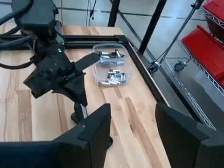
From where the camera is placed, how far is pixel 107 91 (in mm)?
539

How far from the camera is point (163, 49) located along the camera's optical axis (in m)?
2.323

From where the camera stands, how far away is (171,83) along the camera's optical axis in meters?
1.777

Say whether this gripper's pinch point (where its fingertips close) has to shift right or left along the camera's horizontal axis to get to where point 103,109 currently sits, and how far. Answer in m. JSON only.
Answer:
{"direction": "left", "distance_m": 0.022}

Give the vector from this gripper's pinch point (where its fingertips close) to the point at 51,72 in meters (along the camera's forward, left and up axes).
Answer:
(0.191, 0.134, 0.041)

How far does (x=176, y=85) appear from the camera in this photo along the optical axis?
1.767 m

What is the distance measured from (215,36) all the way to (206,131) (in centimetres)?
164.1

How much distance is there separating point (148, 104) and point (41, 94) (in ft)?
1.168

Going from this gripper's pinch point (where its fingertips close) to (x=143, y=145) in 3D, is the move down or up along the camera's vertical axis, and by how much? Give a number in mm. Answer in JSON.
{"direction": "down", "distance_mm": 158}

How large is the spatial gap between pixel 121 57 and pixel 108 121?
1.802 feet

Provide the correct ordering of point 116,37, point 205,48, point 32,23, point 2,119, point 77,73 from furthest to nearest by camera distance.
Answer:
point 205,48
point 116,37
point 2,119
point 77,73
point 32,23

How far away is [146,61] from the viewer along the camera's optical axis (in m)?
1.897

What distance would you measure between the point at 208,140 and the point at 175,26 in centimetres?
347.8

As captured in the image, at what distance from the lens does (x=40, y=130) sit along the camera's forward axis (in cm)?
40.2

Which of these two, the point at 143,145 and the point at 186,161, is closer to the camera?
the point at 186,161

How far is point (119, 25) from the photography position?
2573mm

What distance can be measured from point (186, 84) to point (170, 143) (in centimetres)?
192.5

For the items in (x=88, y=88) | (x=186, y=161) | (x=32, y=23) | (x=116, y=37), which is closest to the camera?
(x=186, y=161)

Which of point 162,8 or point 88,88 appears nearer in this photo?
point 88,88

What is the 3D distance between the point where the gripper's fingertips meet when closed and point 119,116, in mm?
381

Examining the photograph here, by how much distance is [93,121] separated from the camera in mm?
73

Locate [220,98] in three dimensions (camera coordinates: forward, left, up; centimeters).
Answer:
(174.1, -131.1, -17.7)

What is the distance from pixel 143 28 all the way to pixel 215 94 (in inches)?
64.38

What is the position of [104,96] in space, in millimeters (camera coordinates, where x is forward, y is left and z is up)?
(521, 24, -42)

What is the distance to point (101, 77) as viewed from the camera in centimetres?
57.5

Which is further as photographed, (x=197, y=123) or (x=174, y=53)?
(x=174, y=53)

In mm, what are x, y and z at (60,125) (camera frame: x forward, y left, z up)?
(423, 140, -114)
